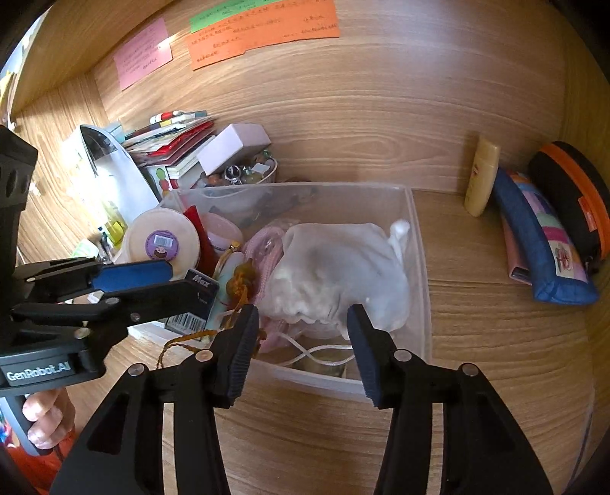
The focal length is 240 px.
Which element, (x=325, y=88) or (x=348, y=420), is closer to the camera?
(x=348, y=420)

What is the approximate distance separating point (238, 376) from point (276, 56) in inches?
12.41

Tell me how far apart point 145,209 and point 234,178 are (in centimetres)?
14.5

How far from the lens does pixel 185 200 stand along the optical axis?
245 mm

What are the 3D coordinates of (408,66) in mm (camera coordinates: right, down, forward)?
(120, -211, 182)

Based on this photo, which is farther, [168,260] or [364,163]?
[364,163]

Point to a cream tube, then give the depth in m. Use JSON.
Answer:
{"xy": [482, 175], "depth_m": 0.202}

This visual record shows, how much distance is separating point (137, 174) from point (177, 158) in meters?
0.056

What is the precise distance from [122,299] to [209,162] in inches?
8.89

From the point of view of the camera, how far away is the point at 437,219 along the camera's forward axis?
0.824 feet

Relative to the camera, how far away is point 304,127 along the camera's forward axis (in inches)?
10.89

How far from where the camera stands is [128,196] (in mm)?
268

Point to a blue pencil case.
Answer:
(541, 248)

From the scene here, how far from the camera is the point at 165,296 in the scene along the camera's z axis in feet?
0.351

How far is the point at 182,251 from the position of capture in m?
0.171

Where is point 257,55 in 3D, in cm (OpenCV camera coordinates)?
(-5.5, -24.7, 21.1)

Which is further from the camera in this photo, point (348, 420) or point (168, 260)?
point (168, 260)

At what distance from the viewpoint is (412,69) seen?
0.601 ft

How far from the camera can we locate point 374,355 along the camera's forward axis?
76 mm
